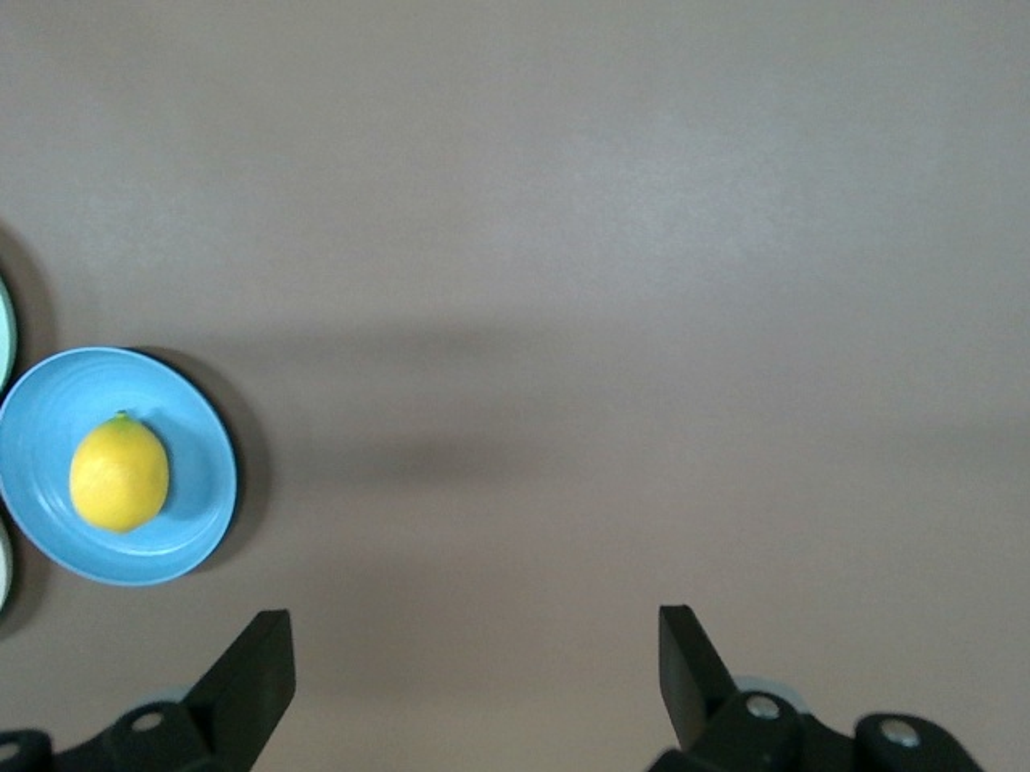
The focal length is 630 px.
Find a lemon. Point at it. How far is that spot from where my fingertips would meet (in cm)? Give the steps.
Where the fingertips would meet: pixel (477, 615), depth ~ 16.4 cm
Lemon: pixel (118, 473), depth ~ 45.6 cm
Forward = object depth - fingertip depth = 45.6 - 16.4 = 29.2 cm
Right of the fingertips ~ -28.5 cm
Down from the fingertips ~ 0.3 cm
Total distance = sqrt(forward**2 + right**2 + down**2) = sqrt(29.2**2 + (-28.5)**2 + 0.3**2) = 40.8 cm
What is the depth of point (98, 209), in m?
0.479
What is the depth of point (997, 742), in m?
0.512
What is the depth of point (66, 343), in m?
0.503
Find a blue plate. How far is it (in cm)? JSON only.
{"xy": [198, 467], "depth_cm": 50.8}
